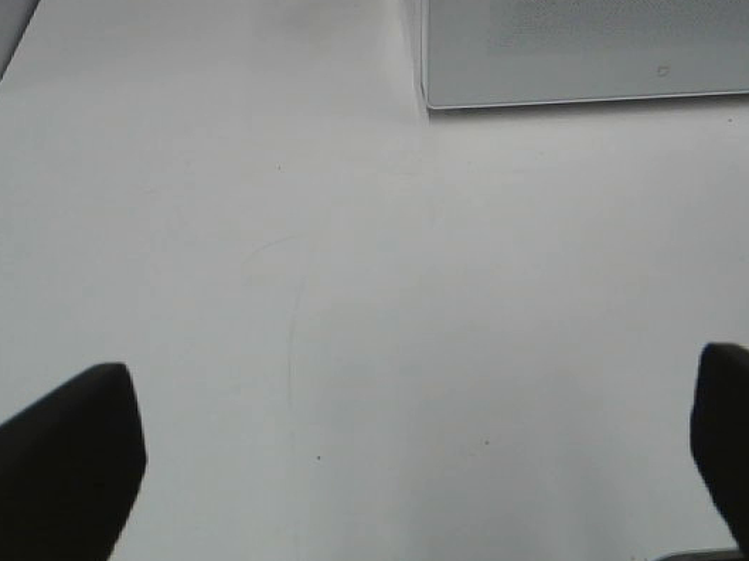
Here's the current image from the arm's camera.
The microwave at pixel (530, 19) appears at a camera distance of 48.5 centimeters.
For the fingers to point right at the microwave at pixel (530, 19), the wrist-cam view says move up.
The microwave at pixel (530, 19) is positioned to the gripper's right.
